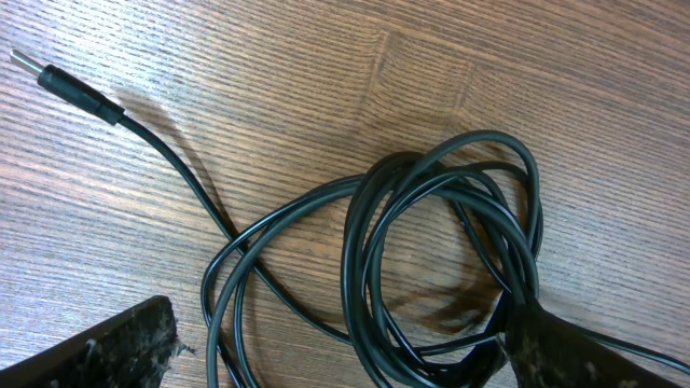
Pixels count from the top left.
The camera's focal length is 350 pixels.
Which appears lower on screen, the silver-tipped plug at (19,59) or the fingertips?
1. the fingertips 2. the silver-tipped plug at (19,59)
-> 1
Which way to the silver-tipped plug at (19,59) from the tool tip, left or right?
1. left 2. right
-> 1
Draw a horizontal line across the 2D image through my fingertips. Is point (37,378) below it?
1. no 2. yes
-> 2
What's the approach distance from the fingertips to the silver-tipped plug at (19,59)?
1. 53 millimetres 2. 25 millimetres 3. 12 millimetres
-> 1
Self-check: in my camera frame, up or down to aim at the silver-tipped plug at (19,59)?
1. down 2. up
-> 2
